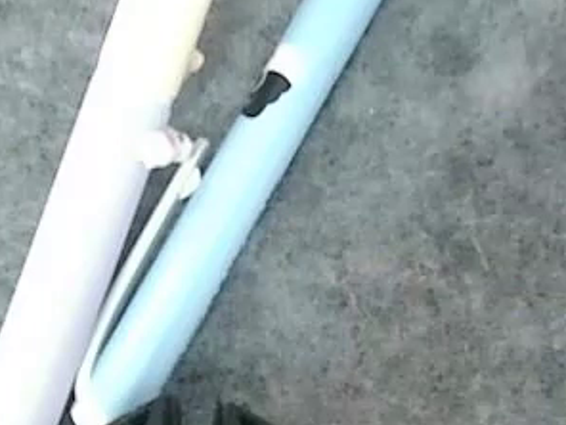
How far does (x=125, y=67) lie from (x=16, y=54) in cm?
2.5

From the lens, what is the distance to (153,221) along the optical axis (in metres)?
0.132

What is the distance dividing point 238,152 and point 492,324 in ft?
0.167

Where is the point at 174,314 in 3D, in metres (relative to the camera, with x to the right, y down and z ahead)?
(-0.016, 0.015, 0.125)

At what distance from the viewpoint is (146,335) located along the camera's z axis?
12.4cm

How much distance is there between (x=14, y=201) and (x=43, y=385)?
0.031 metres

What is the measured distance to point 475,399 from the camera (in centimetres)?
14.1

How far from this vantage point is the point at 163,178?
13.7 centimetres

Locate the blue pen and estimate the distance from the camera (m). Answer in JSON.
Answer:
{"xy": [285, 90], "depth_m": 0.133}

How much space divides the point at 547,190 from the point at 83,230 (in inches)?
3.07

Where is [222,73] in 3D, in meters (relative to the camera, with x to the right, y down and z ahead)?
(-0.010, -0.022, 0.142)

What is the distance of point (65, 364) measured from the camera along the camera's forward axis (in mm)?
120

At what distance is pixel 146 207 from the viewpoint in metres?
0.136

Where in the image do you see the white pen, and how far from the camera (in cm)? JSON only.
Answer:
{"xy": [130, 136], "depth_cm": 12.0}

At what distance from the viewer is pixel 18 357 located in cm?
11.7

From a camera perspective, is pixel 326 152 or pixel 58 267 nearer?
pixel 58 267

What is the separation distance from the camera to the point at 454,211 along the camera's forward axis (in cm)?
14.5

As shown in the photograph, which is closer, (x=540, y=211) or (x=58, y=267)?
(x=58, y=267)
